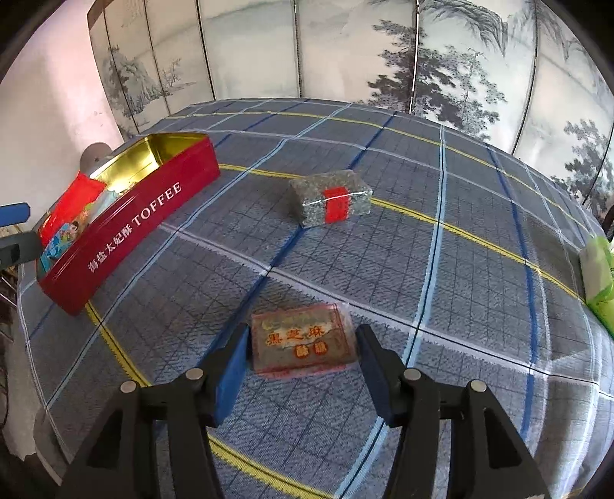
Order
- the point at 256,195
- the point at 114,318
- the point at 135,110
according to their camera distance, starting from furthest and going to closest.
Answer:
1. the point at 135,110
2. the point at 256,195
3. the point at 114,318

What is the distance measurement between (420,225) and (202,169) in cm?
22.2

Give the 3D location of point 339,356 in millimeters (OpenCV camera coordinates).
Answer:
(16, 39, 97)

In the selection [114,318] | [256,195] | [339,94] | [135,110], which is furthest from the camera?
[135,110]

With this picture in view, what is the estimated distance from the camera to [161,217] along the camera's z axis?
0.200 m

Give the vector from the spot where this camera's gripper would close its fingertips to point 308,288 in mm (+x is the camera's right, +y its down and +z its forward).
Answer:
(3, -22, 20)

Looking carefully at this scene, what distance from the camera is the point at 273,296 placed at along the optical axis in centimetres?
14.6

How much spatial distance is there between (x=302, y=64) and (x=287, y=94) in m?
0.177

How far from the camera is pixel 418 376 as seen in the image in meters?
0.069

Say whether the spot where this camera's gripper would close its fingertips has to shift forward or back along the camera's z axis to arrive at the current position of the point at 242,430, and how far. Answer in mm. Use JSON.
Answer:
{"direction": "back", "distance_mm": 32}

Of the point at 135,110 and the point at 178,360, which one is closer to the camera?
the point at 178,360

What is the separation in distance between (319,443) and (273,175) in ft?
0.771

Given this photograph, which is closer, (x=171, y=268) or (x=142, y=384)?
(x=142, y=384)

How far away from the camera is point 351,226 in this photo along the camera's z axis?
0.182 meters

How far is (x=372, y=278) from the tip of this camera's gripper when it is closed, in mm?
58

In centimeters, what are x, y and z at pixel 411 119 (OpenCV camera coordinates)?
(22.3, -29.9, 37.5)

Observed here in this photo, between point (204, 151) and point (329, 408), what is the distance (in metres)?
0.249

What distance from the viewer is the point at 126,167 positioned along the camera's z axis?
0.264 meters

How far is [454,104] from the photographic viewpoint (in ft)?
1.930

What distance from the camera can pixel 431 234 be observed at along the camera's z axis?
175 mm

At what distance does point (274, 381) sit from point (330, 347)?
0.132ft

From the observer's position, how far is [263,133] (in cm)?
32.3

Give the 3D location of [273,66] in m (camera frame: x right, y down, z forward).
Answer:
(-0.133, -0.904, 0.780)

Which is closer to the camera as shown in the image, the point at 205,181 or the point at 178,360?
the point at 178,360

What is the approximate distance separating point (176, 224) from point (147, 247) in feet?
0.116

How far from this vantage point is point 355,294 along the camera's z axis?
0.145 meters

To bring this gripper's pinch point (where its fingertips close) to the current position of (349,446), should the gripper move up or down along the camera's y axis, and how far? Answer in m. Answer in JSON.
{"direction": "down", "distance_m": 0.054}
